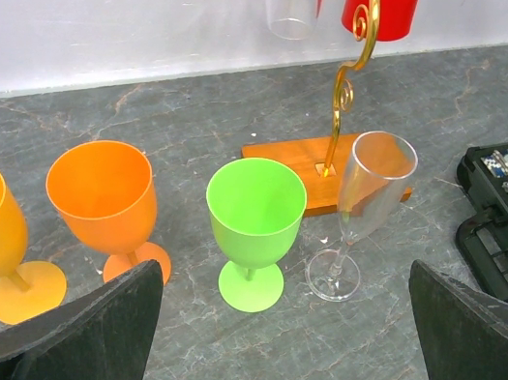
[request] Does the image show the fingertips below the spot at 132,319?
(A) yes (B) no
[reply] B
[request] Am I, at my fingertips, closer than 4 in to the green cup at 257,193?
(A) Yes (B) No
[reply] B
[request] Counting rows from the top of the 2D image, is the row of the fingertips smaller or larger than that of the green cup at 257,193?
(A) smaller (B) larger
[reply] B
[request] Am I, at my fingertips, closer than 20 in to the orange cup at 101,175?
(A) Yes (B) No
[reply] A
